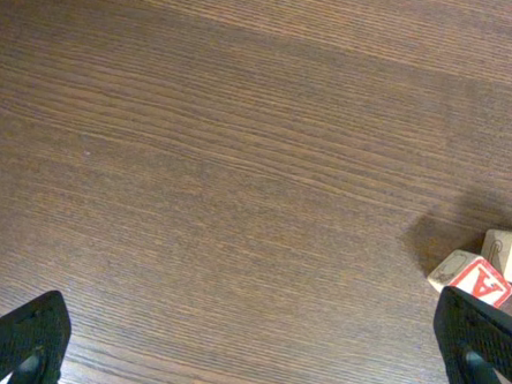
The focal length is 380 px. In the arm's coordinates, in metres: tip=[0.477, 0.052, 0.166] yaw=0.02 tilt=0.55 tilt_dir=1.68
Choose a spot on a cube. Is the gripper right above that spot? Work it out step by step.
Cube: pixel (465, 272)
Where the gripper would land: (266, 248)
Offset right in the image ≈ 0.123 m
Offset up in the image ≈ -0.010 m
Image right, in the arm's axes = (cos(yaw), sin(yaw)) = (cos(0.02), sin(0.02)) = (1.000, 0.020)
Image up, in the arm's axes = (-sin(yaw), cos(yaw)) = (-0.020, 1.000)
Move = offset right × image right + offset up × image up = 0.123 × (1.000, 0.020) + (-0.010) × (-0.020, 1.000) = (0.123, -0.008) m
Goal = tip + move = (0.477, 0.052) + (0.123, -0.008) = (0.600, 0.044) m
Distance to move = √(0.123² + (-0.008)²) = 0.123 m
Lined up (within 0.02 m)? 0.123 ≥ 0.02, so no
